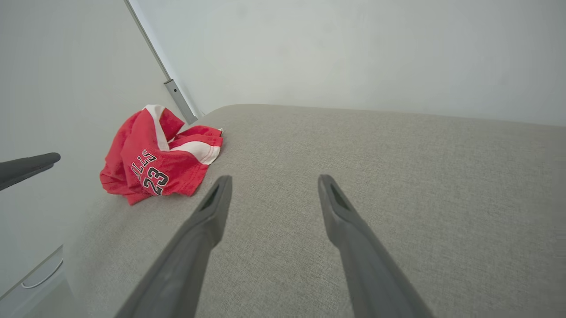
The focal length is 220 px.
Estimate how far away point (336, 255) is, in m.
0.193
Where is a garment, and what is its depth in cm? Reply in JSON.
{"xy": [159, 159], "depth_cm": 29.9}
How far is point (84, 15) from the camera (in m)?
0.684
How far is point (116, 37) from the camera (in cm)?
76.8
